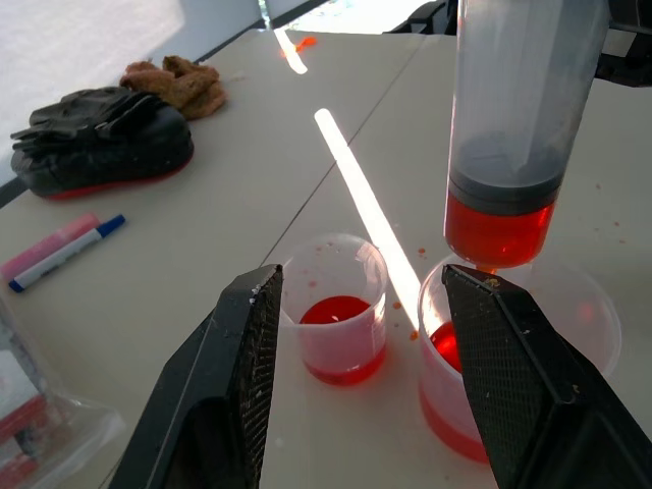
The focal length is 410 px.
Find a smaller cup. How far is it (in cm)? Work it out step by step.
Pixel: (333, 272)
Endpoints: (331, 383), (336, 234)
Apparent size = √((336 − 331)² + (383 − 234)²) = 149 px
Real size ≈ 10.8 cm
Distance = focal length × real size / apparent size = 410 × 10.8 / 149 = 29.7 cm
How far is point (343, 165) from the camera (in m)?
0.484
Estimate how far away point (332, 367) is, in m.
0.278
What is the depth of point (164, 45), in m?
0.882
